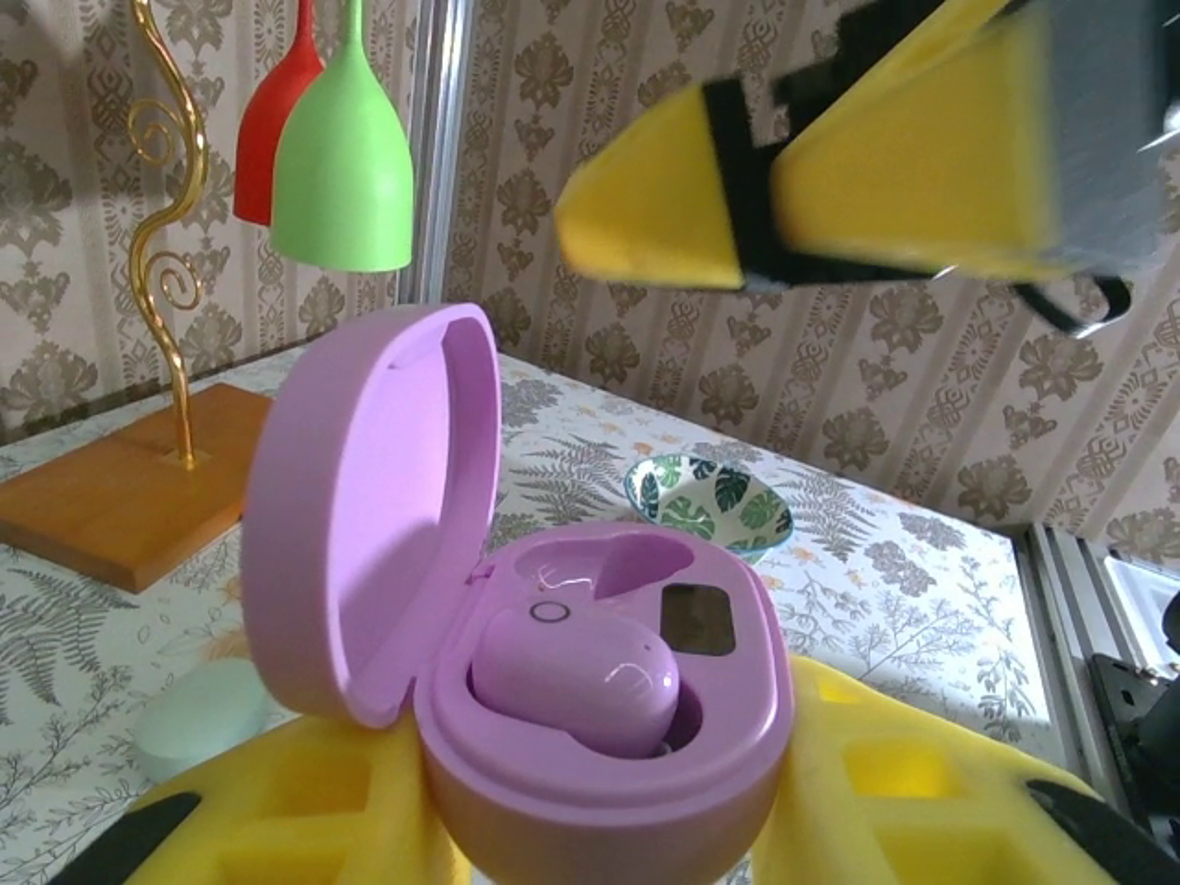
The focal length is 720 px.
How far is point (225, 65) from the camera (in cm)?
56.6
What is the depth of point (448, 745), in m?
0.065
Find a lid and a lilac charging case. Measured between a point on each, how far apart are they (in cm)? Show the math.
Lid: pixel (371, 493), depth: about 7.9 cm
Lilac charging case: pixel (371, 589), depth: about 7.8 cm
Gap across the image: about 1.0 cm
Depth gap = 7.9 - 7.8 = 0.1 cm
Straight-line distance = sqrt(gap across the image^2 + depth gap^2) = sqrt(1.0^2 + 0.1^2) = 1.0 cm
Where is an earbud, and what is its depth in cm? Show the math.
Position in the image: (583, 672)
Edge pixels: (484, 633), (673, 707)
Size in the image = sqrt((673 - 484)^2 + (707 - 633)^2) = 203 px
True size: about 2.0 cm
Depth = focal length * true size / size in the image = 720 * 2.0 / 203 = 7.1 cm
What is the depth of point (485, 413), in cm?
10.6
